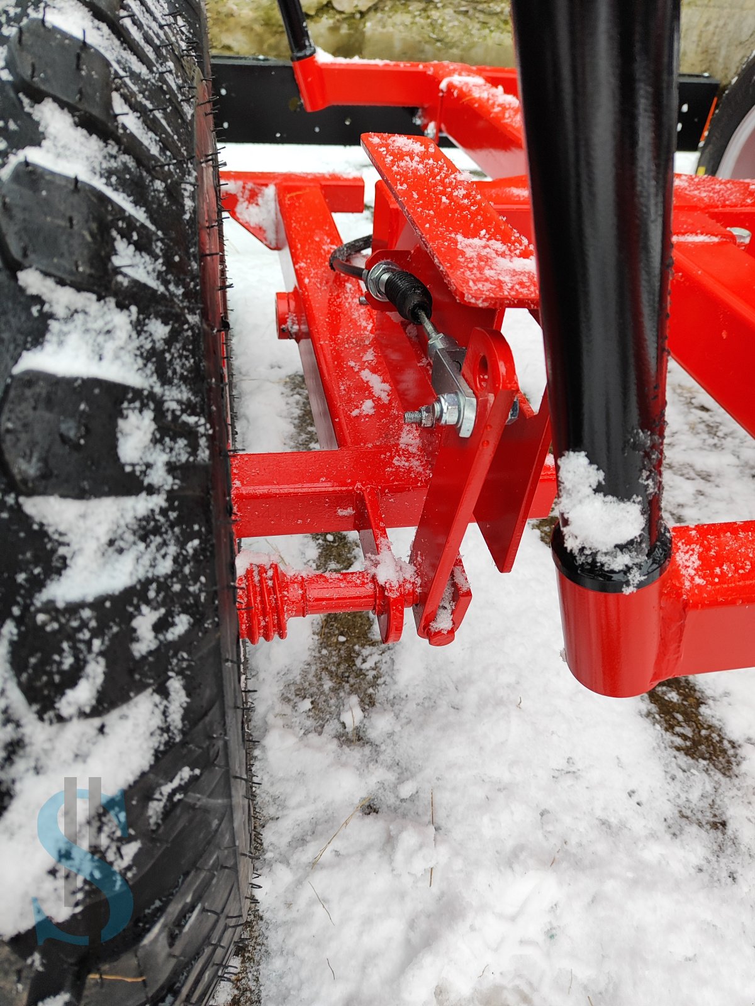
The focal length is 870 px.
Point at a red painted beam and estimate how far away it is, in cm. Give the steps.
Location: (340, 489)
Edge pixels: (234, 492), (553, 483)
Span in pixels = sqrt((553 - 234)^2 + (492 - 483)^2) = 319 px
Physical span: about 32.6 cm
Distance = focal length * physical span / span in pixels = 870 * 32.6 / 319 = 88.9 cm
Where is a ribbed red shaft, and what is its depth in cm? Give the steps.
Location: (305, 596)
Edge pixels: (236, 603), (414, 586)
Span in pixels = sqrt((414 - 236)^2 + (603 - 586)^2) = 179 px
Physical span: about 16.2 cm
Distance = focal length * physical span / span in pixels = 870 * 16.2 / 179 = 78.7 cm
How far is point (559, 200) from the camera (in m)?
0.473
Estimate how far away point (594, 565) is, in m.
0.606
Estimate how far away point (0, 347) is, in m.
0.516
